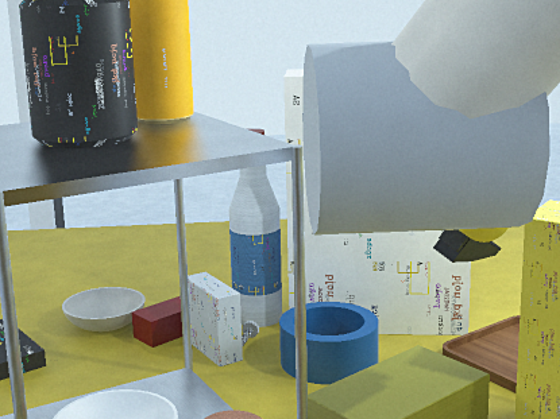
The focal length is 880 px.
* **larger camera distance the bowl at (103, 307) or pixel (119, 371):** The bowl at (103, 307).
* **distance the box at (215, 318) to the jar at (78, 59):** 38.0 cm.
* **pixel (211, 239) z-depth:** 136.5 cm.
